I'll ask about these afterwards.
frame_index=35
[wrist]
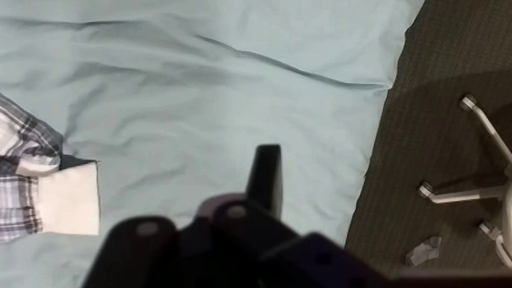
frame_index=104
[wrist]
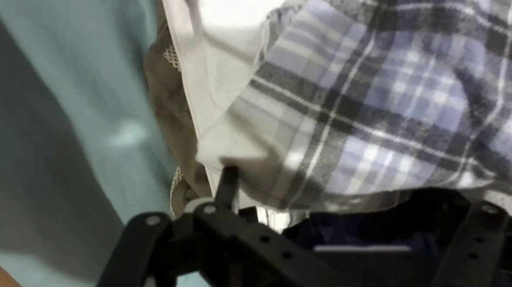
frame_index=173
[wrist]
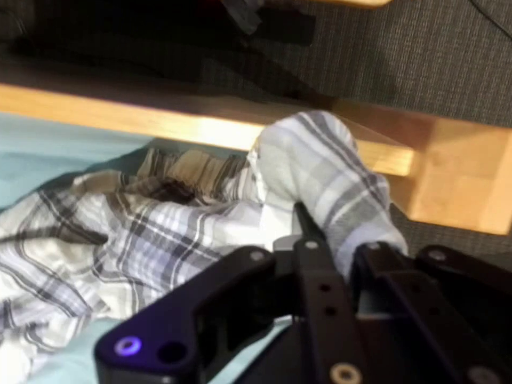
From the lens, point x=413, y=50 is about 113.5 cm away.
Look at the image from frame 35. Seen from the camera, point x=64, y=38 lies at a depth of 58.0 cm.
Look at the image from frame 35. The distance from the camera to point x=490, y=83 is 162.5 cm.
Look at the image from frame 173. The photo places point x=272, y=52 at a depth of 111.8 cm.
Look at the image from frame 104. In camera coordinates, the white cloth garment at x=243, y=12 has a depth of 18.8 cm.
